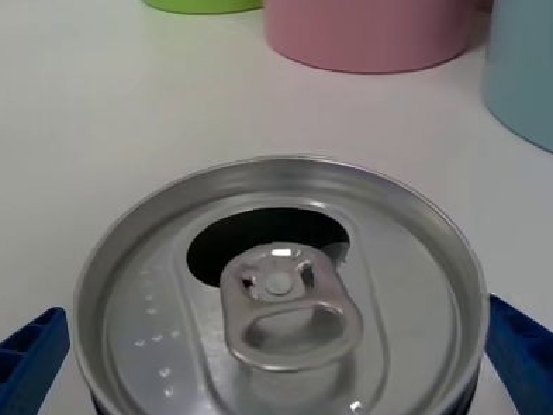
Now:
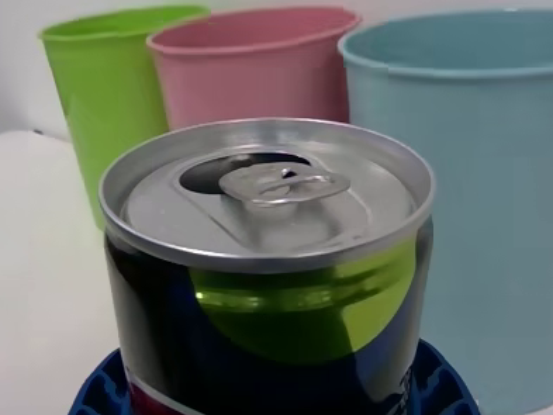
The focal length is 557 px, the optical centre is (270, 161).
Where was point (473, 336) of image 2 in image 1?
out of view
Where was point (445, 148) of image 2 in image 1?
out of view
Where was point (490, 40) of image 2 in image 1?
out of view
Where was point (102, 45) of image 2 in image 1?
out of view
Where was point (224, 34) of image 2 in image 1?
out of view
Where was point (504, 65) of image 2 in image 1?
out of view
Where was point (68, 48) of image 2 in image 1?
out of view
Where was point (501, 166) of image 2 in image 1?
out of view
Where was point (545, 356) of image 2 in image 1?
out of view
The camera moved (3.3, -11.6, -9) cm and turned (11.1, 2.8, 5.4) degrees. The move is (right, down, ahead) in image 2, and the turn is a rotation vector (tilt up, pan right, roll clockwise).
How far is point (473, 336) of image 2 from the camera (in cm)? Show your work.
In image 1: out of view, so can't triangulate
Depth by eye ≈ 31.6 cm
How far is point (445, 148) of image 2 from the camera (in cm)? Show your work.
In image 1: out of view, so can't triangulate
Depth by eye ≈ 27.3 cm
